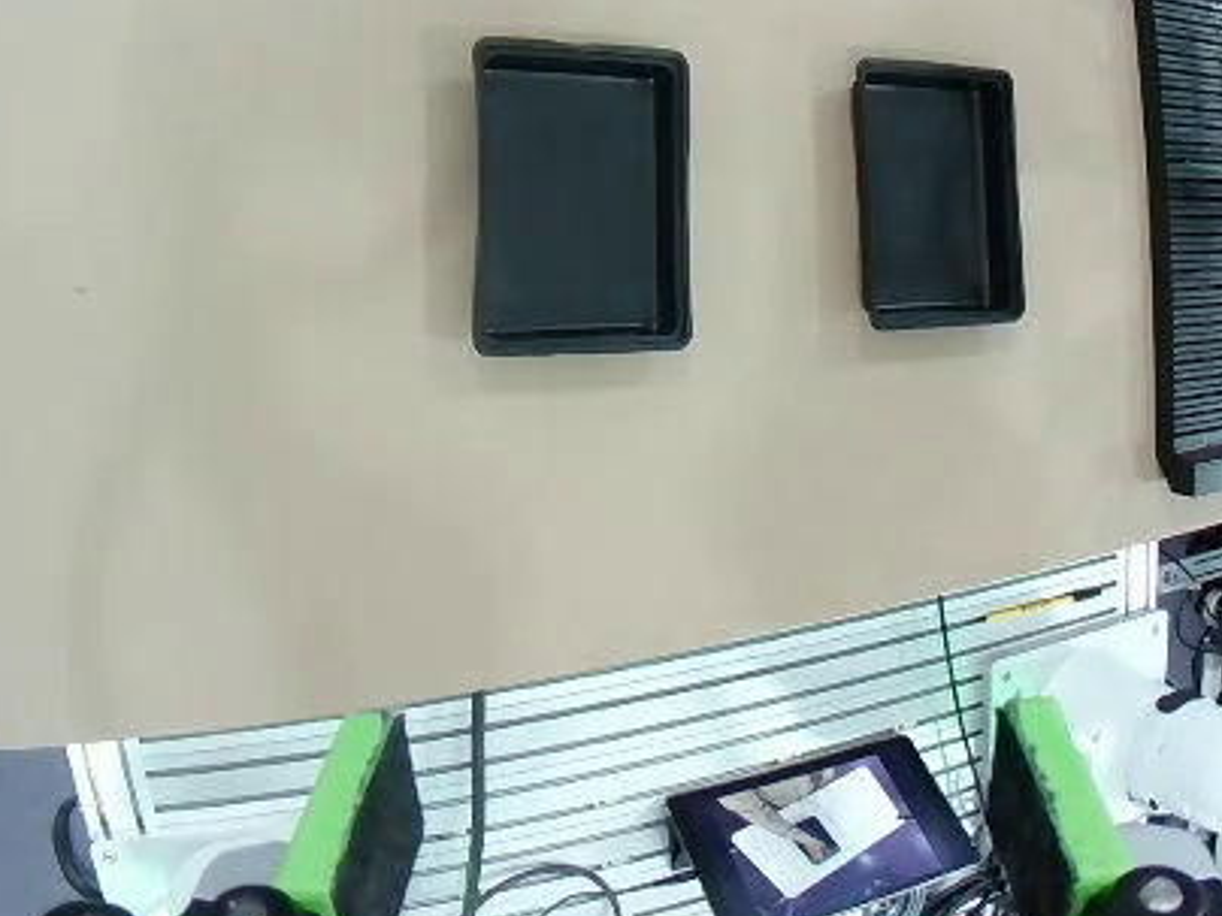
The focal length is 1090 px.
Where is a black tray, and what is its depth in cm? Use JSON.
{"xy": [933, 122], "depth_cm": 78.0}
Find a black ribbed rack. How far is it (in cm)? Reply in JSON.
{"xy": [1208, 55], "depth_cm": 87.0}
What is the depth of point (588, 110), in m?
0.675
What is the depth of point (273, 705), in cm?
62.4
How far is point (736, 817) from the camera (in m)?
0.878
